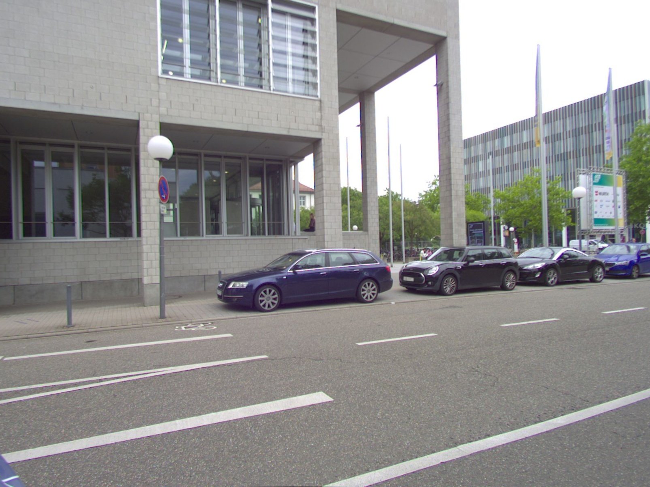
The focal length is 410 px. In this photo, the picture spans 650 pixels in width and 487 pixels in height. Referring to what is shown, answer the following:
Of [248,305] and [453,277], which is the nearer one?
[248,305]

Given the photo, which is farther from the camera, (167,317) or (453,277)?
(453,277)

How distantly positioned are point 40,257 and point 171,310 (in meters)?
4.42

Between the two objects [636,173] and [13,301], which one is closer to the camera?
[13,301]

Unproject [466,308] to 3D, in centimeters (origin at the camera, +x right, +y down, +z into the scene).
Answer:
(362, 162, 1065)

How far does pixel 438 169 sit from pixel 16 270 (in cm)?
1439

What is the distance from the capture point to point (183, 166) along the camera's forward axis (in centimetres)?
1591

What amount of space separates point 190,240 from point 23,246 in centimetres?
521

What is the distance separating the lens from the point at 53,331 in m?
7.95

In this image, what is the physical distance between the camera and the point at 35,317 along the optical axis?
31.5 feet

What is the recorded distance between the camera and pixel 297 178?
15.9 meters

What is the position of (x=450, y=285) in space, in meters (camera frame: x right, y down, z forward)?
(3.69, 1.21, 12.22)

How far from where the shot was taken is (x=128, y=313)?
32.7ft

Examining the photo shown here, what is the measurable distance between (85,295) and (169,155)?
5.96 m

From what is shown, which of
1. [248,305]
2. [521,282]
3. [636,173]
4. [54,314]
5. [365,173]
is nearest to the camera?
[248,305]

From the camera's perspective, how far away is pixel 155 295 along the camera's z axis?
10319 mm

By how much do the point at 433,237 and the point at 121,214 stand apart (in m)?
30.8

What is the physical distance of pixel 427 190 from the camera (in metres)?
63.2

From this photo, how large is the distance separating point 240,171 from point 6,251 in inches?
360

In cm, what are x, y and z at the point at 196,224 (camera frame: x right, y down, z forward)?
(-481, -68, 1481)

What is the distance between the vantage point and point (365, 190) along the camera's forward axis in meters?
20.4

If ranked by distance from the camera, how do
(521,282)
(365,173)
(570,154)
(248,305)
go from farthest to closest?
(570,154) → (365,173) → (521,282) → (248,305)

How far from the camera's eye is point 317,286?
1007cm
